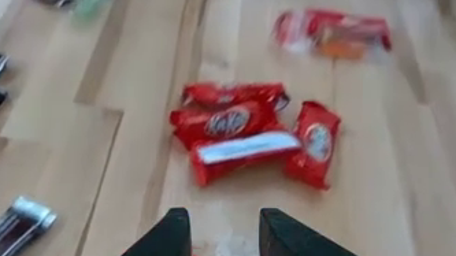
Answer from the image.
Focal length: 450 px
Stitching this image onto the right end of a panorama, would the red candy bar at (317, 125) sit nearer the stitch line than the far edge? -> no
To get the red candy bar centred in the shot as soon as possible, should the camera turn left or right? -> right
